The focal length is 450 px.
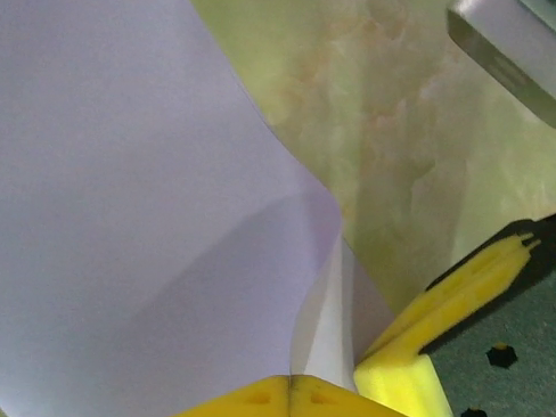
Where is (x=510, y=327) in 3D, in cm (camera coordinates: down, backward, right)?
(2.6, -9.5, 5.1)

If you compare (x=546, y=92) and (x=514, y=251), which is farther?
(x=514, y=251)

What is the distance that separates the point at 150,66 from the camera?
0.125 meters

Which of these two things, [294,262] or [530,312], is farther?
[294,262]

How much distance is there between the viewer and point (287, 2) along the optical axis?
0.157m

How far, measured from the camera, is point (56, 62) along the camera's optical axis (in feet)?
0.369

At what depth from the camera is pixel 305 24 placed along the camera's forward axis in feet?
0.524

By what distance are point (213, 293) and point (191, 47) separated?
0.235 ft

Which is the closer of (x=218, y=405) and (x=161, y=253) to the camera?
(x=218, y=405)

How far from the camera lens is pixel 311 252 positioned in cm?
13.9

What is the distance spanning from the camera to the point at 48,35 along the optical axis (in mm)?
113

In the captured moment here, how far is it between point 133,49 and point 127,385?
8.7 cm

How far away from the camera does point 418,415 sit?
0.358ft

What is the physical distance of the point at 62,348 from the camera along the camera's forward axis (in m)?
0.099

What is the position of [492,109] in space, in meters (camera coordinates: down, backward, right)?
(-0.046, -0.211, 0.101)

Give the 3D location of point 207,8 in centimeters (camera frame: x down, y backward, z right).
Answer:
(-6.1, -14.0, -2.1)

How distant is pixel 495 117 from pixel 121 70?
0.170 m

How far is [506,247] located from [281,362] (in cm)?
7.1

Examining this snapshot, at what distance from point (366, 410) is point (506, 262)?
6.3 centimetres

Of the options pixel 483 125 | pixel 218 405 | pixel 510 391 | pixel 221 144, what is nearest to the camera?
pixel 218 405

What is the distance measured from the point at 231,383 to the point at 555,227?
0.302ft

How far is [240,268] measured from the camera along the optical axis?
0.126m

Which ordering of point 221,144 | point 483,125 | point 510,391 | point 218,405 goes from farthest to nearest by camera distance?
point 483,125
point 221,144
point 510,391
point 218,405
